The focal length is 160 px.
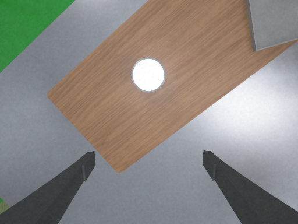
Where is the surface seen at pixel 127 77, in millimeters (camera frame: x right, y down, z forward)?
(-62, -98, 442)

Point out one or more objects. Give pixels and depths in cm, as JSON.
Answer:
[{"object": "can", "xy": [148, 75], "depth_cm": 33.3}]

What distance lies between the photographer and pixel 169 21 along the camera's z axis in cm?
41.3

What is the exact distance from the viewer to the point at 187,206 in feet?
1.714

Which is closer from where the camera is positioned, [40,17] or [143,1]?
[143,1]

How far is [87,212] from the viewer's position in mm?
533

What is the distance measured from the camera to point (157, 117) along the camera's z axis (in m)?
0.464

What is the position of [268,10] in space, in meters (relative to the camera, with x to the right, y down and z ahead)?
(0.306, -0.260, 0.401)

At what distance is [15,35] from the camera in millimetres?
1210

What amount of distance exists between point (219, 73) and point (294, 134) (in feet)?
0.977

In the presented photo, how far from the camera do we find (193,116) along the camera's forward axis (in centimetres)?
46.1

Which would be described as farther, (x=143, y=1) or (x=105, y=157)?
(x=105, y=157)

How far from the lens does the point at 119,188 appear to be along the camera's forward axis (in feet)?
1.684

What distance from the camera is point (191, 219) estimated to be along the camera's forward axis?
1.746 feet

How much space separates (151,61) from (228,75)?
0.796ft

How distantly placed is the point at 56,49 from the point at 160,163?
0.447 meters

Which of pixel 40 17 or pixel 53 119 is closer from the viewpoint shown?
pixel 53 119

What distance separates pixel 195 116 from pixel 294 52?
0.311 m
